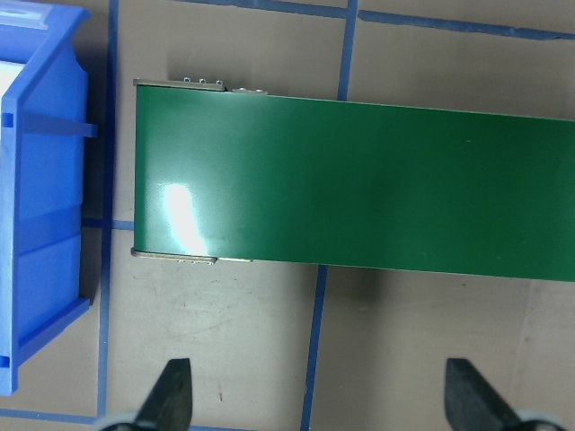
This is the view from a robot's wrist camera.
[request] Report the depth value at the spot at pixel (41, 197). Roughly is fine. Answer in a sentence.
[reply] Its depth is about 36cm.
[request] How far into the scene is the spot at pixel (203, 81), counting from the camera? Roughly is fine. Tell me briefly.
[reply] Roughly 37cm from the viewpoint.
[request] Please tell me the depth of the spot at pixel (219, 308) as seen from the camera. Roughly is fine. Tell me briefly.
[reply] Depth: 47cm.
[request] Need depth of the spot at pixel (533, 39) from the camera. Roughly is fine. Tell me briefly.
[reply] About 43cm.
[request] What's the as-the-crow-flies distance from the spot at pixel (203, 81) to the spot at pixel (41, 197)? Roughly is fine. Answer in a sentence.
[reply] The distance is about 17cm.
[request] What is the range offset of the spot at pixel (507, 329) behind the spot at pixel (517, 241)? Roughly is fine. Tell me briefly.
[reply] By about 9cm.
[request] Next, the distance between the spot at pixel (533, 39) and the spot at pixel (517, 241). Roughly is fine. Answer in a sentence.
[reply] My estimate is 21cm.
